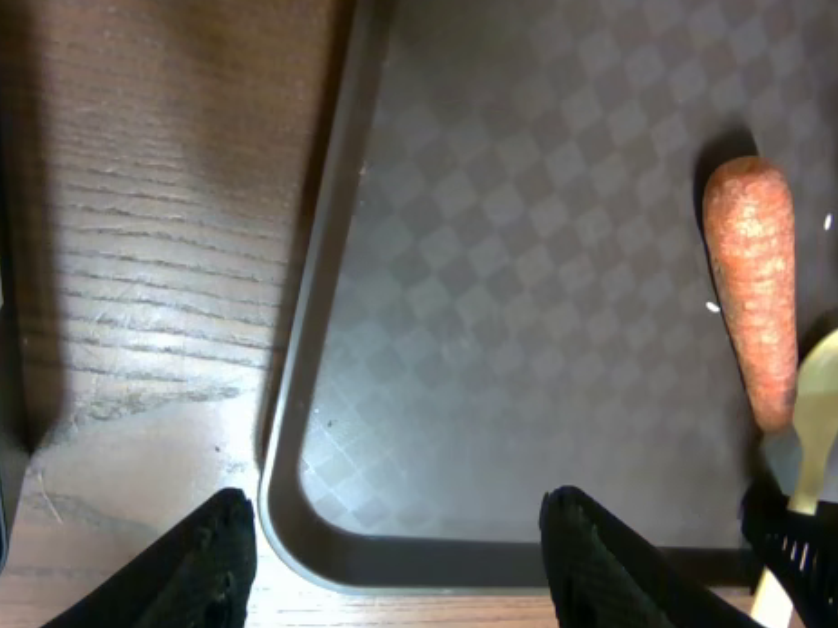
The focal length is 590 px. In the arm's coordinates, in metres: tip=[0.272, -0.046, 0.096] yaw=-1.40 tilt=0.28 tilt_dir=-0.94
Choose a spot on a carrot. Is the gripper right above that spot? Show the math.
Carrot: pixel (748, 216)
Where the gripper would land: (311, 315)
Error right in the picture ≈ 0.139 m
Error up in the picture ≈ 0.032 m
Picture right, in the arm's axes = (cos(yaw), sin(yaw)) = (cos(-1.40), sin(-1.40)) = (0.170, -0.985)
Picture up, in the arm's axes = (-sin(yaw), cos(yaw)) = (0.985, 0.170)
Move = error right × picture right + error up × picture up = 0.139 × (0.170, -0.985) + 0.032 × (0.985, 0.170) = (0.055, -0.131) m
Goal = tip + move = (0.272, -0.046) + (0.055, -0.131) = (0.327, -0.177) m
Distance to move = √(0.055² + (-0.131)²) = 0.142 m
Lined up (within 0.02 m)? 0.142 ≥ 0.02, so no
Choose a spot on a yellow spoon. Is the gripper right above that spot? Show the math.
Yellow spoon: pixel (829, 370)
Where the gripper would land: (311, 315)
Error right in the picture ≈ 0.215 m
Error up in the picture ≈ -0.039 m
Picture right, in the arm's axes = (cos(yaw), sin(yaw)) = (cos(-1.40), sin(-1.40)) = (0.170, -0.985)
Picture up, in the arm's axes = (-sin(yaw), cos(yaw)) = (0.985, 0.170)
Move = error right × picture right + error up × picture up = 0.215 × (0.170, -0.985) + (-0.039) × (0.985, 0.170) = (-0.002, -0.218) m
Goal = tip + move = (0.272, -0.046) + (-0.002, -0.218) = (0.270, -0.264) m
Distance to move = √((-0.002)² + (-0.218)²) = 0.218 m
Lined up (within 0.02 m)? 0.218 ≥ 0.02, so no
